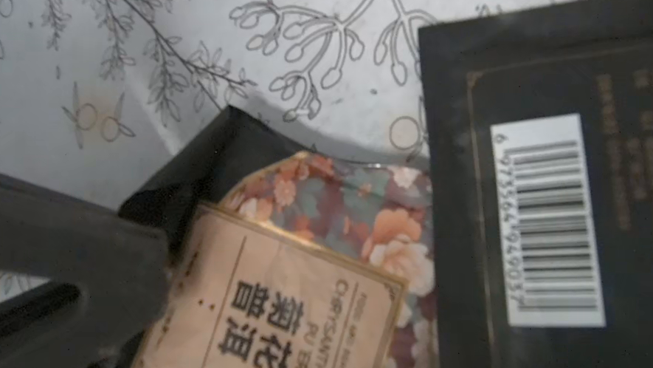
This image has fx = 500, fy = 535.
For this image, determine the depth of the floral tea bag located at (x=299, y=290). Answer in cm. 10.2 cm, roughly.
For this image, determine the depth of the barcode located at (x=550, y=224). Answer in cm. 9.3 cm, roughly.
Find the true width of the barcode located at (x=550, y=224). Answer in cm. Probably around 1.6 cm.
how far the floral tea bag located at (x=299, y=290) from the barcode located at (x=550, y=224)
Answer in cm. Looks like 5.0 cm.
